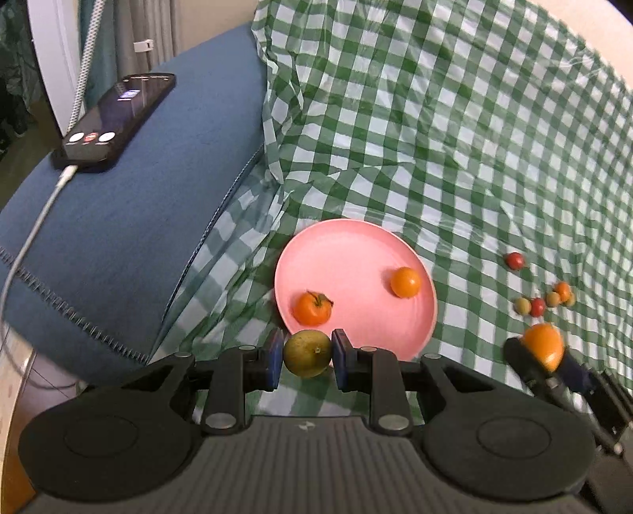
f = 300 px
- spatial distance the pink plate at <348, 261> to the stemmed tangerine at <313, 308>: 96 millimetres
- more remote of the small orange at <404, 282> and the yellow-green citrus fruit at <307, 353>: the small orange
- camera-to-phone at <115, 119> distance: 206 millimetres
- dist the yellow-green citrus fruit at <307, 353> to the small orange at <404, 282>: 248 millimetres
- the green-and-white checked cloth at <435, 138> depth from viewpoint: 490 millimetres
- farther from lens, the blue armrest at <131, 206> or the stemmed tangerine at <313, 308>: the stemmed tangerine
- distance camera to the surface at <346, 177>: 442 millimetres
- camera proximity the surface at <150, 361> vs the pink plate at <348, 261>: the surface at <150, 361>
